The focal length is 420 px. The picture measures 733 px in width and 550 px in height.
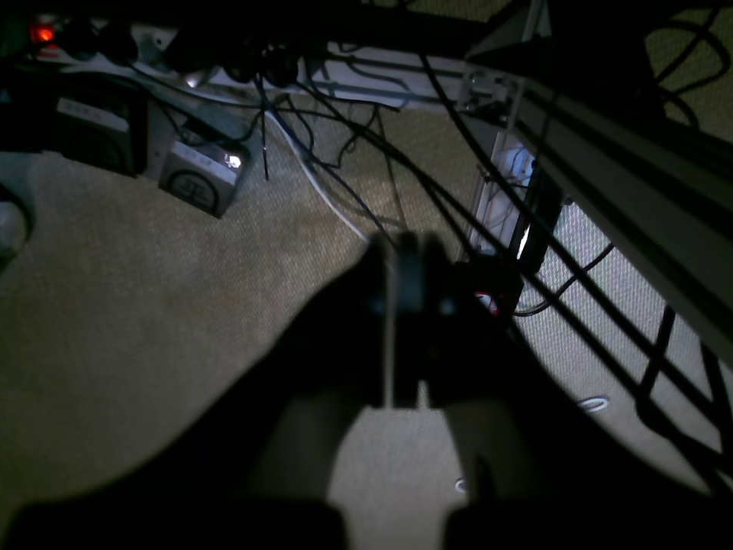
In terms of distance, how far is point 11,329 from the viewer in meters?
0.55

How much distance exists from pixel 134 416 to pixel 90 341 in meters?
0.14

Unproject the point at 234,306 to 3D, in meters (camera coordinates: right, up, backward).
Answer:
(-0.153, -0.037, -0.503)

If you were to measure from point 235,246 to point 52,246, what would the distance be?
0.21 m

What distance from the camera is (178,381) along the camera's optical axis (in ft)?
1.87

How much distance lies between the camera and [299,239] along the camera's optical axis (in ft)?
1.49

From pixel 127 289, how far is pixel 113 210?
0.316 feet

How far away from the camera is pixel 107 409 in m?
0.61

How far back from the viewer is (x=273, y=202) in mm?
437

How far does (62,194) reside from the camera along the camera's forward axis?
458 millimetres

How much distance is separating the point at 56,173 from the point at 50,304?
0.17m

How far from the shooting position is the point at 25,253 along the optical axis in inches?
19.45

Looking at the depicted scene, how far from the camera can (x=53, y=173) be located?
447 millimetres

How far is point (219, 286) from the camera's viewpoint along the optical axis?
492 millimetres

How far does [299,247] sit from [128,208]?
0.18 metres

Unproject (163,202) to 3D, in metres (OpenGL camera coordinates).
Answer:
(-0.208, 0.075, -0.449)

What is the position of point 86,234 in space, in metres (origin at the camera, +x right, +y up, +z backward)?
(-0.303, 0.043, -0.477)
